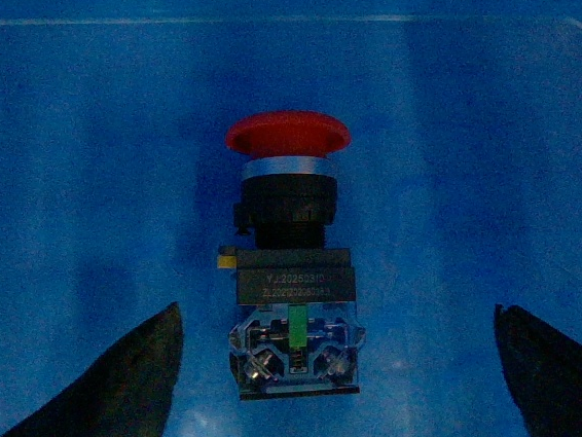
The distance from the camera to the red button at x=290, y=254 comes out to 11.8 centimeters.
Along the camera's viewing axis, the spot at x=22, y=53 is 16.0 centimeters out.
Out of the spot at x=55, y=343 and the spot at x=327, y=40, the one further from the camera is the spot at x=327, y=40.
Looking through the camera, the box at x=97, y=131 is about 15.5 centimeters away.
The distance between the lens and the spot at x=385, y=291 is 14.9 centimeters.
